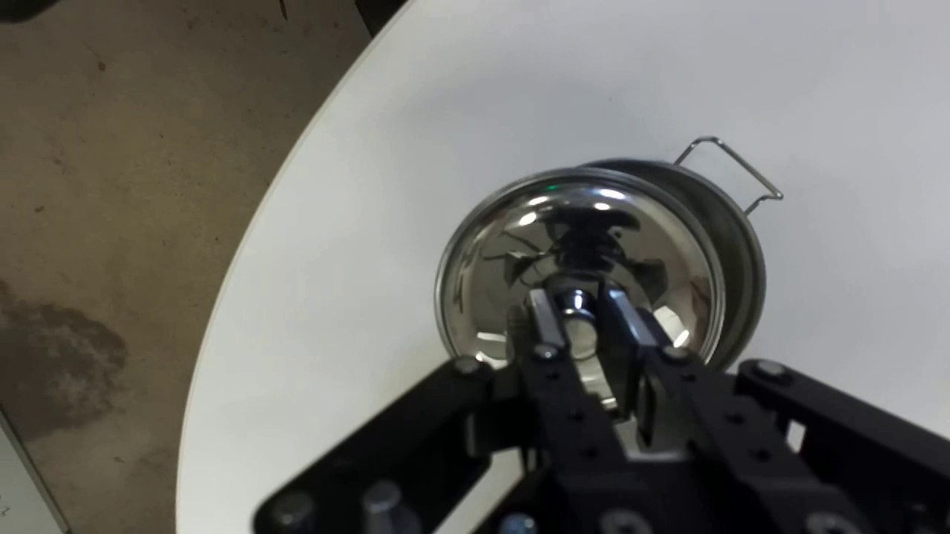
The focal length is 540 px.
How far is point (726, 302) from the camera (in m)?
0.18
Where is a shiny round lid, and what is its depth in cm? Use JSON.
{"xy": [582, 223], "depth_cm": 17.6}
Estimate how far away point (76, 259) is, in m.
1.12
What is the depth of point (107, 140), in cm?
103.0
